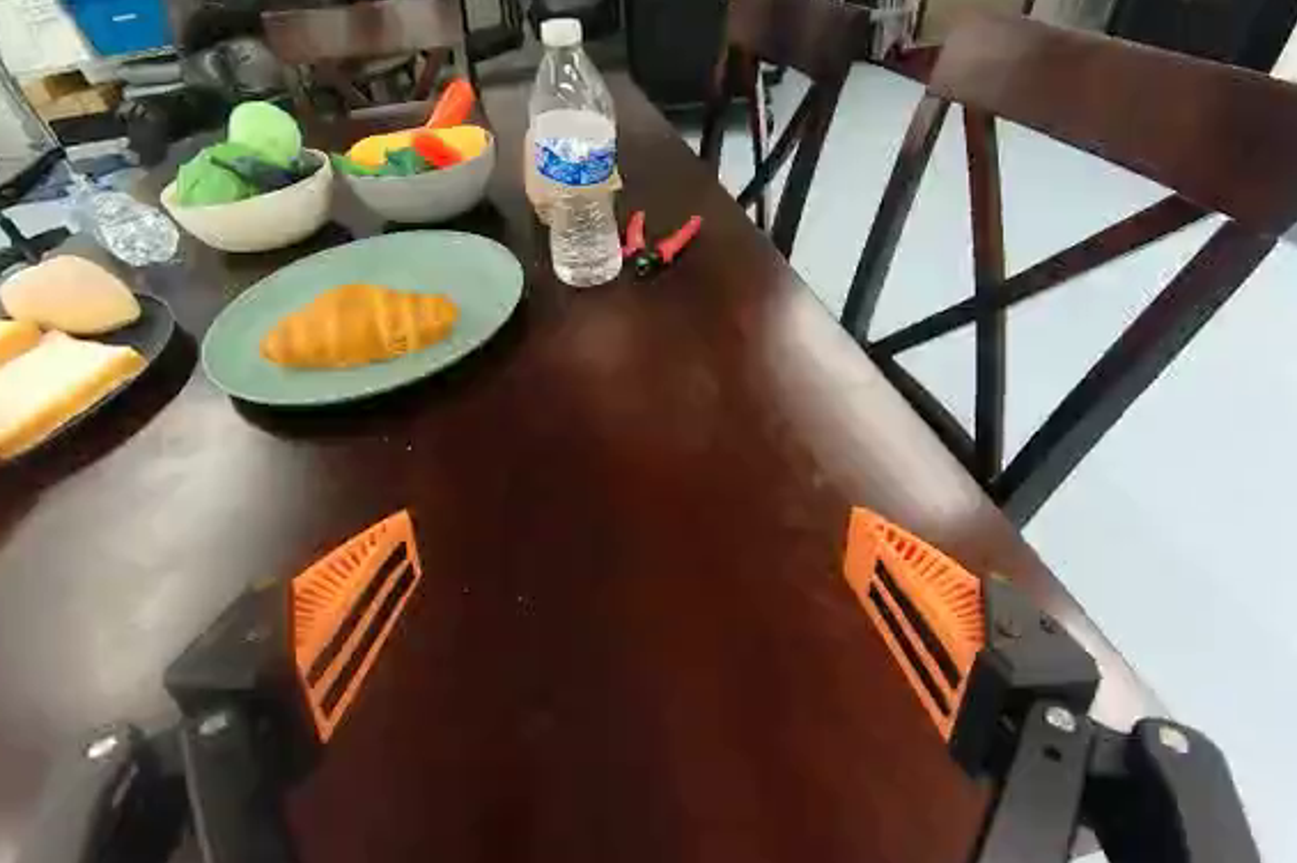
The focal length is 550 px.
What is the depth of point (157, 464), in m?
0.354
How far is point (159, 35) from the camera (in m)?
2.583
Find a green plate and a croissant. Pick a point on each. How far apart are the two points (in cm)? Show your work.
Green plate: at (480, 281), depth ≈ 47.8 cm
Croissant: at (359, 329), depth ≈ 40.1 cm
Gap in the image plane ≈ 8.7 cm
Depth gap = 47.8 - 40.1 = 7.7 cm
Total distance = √(gap in the image plane² + depth gap²) = √(8.7² + 7.7²) = 11.6 cm
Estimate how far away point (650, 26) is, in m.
2.761
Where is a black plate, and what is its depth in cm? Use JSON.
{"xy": [157, 333], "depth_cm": 45.4}
